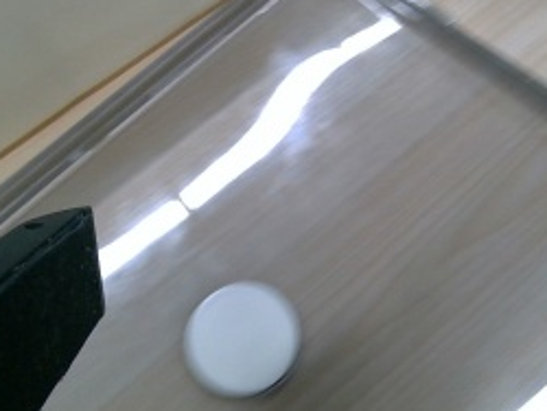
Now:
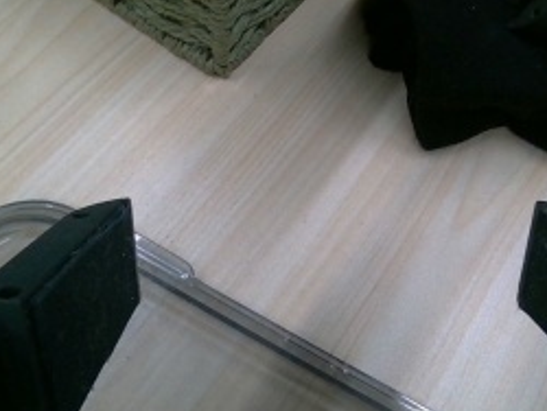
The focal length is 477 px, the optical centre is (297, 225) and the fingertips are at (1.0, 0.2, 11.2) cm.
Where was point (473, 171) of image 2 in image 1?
out of view
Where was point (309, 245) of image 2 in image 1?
out of view
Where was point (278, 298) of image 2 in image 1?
[524, 56]
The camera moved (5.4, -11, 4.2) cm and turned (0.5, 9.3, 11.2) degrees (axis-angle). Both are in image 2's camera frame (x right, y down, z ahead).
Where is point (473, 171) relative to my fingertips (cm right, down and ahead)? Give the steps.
Match in image 1: out of view, so can't triangulate
Depth by eye ≈ 19.6 cm
Right of the camera = (x - centre x) × depth / focal length = (473 - 297) × 19.6 / 477 = 7.2 cm
Down from the camera = (y - centre y) × depth / focal length = (171 - 225) × 19.6 / 477 = -2.2 cm
Offset = (right, down, depth) - fingertips = (7.2, -2.2, 19.6) - (1.0, 0.2, 11.2) = (6.2, -2.4, 8.4) cm
Between the fingers? no
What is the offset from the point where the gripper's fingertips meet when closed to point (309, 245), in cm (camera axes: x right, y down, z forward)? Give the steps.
Match in image 1: out of view, so can't triangulate
Depth by eye ≈ 17.8 cm
Right of the camera = (x - centre x) × depth / focal length = (309 - 297) × 17.8 / 477 = 0.4 cm
Down from the camera = (y - centre y) × depth / focal length = (245 - 225) × 17.8 / 477 = 0.7 cm
Offset = (right, down, depth) - fingertips = (0.4, 0.7, 17.8) - (1.0, 0.2, 11.2) = (-0.6, 0.5, 6.6) cm
Between the fingers? no
